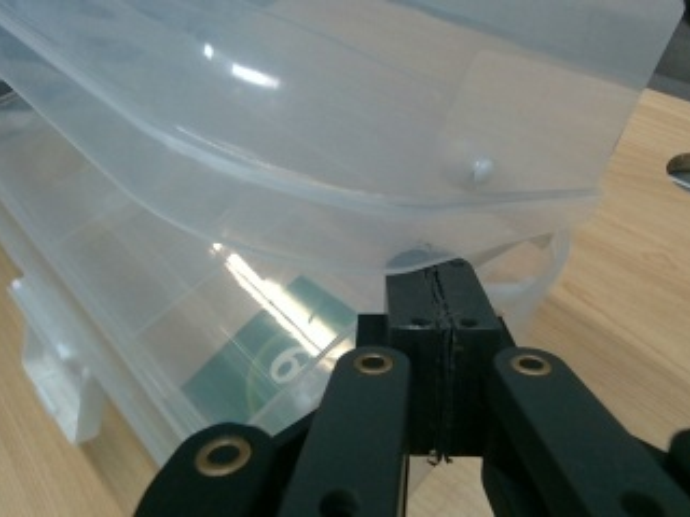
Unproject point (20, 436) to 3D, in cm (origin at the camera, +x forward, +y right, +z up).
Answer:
(29.3, -19.1, -10.5)

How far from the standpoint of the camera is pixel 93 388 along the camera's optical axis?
218 millimetres

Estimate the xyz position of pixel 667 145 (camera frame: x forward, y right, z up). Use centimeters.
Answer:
(36.0, 26.4, 9.3)

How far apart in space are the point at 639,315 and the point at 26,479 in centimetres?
36.9

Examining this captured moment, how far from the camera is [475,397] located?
0.08 metres

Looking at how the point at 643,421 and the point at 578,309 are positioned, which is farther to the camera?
the point at 578,309

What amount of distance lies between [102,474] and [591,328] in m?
0.29

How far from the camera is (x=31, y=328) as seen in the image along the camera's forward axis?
0.838 feet

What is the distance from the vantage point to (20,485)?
0.900ft

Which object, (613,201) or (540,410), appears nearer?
(540,410)

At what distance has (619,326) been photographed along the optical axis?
0.27 meters

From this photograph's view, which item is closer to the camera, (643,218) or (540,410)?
(540,410)

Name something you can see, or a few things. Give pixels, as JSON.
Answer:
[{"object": "lid", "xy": [339, 119]}]

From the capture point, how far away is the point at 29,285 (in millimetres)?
234

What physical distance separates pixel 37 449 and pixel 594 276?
0.36 m

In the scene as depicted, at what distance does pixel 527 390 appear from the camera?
0.213ft

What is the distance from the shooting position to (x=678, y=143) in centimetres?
35.9

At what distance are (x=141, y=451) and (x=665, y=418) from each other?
290 mm
